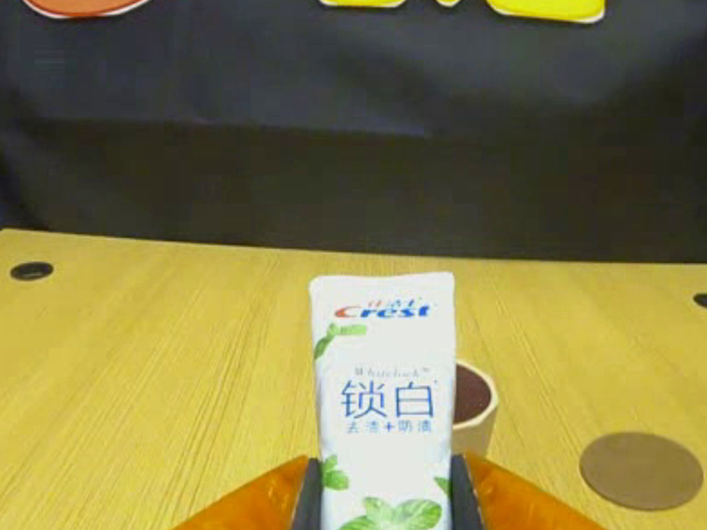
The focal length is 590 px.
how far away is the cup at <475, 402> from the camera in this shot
roughly 279 millimetres

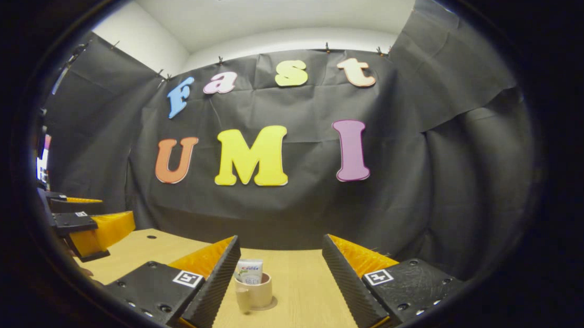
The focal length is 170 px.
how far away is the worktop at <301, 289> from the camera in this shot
roughly 346 millimetres

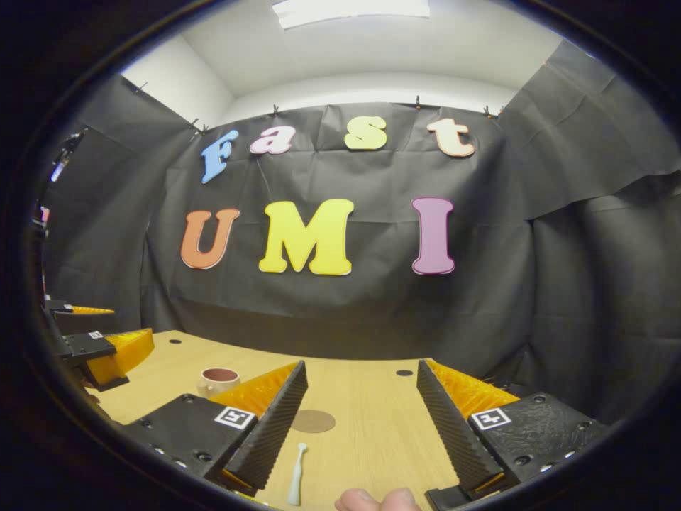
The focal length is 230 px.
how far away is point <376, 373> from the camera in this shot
roughly 606 millimetres

